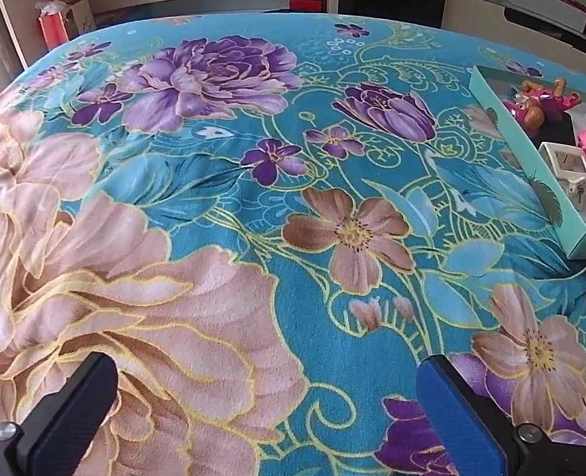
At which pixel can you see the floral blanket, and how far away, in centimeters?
[199,218], 21.1 centimeters

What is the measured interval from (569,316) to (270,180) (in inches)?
8.49

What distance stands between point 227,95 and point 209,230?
16.4cm

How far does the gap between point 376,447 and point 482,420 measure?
7.8cm

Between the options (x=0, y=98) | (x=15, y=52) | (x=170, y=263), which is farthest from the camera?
(x=15, y=52)

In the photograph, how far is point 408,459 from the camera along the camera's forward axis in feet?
0.428

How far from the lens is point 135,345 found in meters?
0.163

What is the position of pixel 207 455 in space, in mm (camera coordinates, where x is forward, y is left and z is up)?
(132, 35, -94)

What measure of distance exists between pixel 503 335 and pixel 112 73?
442 millimetres

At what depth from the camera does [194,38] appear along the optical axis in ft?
1.321

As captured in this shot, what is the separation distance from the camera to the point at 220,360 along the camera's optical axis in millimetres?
160

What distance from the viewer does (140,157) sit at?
0.249 m

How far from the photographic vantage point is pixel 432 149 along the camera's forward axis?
0.867 ft

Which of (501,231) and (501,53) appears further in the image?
(501,53)

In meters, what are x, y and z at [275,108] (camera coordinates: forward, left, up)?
(0.292, 0.014, 0.110)

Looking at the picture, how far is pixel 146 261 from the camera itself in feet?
0.635

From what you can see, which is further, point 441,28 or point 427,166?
point 441,28

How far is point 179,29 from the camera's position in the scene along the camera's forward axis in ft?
1.408
